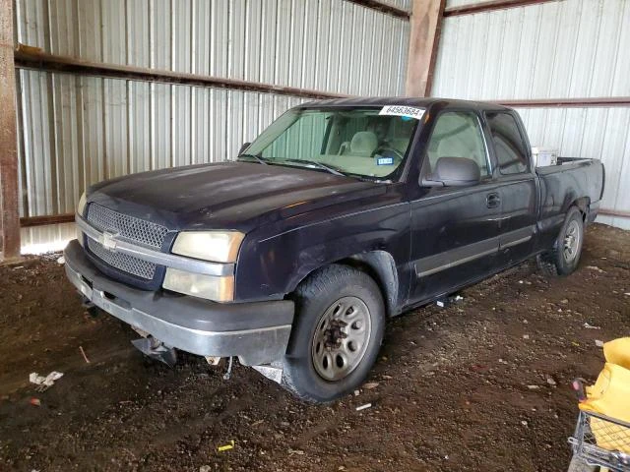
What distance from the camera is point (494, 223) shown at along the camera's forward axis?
400 centimetres

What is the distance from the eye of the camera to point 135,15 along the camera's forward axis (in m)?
6.42

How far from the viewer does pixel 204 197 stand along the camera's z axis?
2.79m

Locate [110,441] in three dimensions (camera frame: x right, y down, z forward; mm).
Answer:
(-1054, 1059, 2580)

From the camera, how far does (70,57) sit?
5844 mm

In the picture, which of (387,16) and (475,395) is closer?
(475,395)

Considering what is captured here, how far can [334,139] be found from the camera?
3.83m

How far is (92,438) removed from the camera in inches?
102

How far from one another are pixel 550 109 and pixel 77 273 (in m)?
9.12

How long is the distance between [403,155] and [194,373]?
2.01 m

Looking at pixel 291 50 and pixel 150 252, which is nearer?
pixel 150 252

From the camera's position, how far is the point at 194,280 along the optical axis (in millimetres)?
2439

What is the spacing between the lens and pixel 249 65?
7.88 m

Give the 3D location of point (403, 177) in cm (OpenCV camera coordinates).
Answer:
(57, -38, 325)

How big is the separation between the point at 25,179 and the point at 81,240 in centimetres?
319

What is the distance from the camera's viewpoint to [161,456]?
8.16 ft

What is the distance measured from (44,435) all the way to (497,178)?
3.54m

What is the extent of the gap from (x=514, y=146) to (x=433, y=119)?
4.10ft

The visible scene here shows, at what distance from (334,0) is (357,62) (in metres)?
1.30

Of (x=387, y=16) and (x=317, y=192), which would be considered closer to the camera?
(x=317, y=192)

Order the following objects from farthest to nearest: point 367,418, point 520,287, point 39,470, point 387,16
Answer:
point 387,16
point 520,287
point 367,418
point 39,470

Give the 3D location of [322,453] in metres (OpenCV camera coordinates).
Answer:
(0.04, 1.12, 2.56)

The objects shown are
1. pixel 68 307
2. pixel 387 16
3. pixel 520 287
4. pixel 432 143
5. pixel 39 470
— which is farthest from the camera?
pixel 387 16
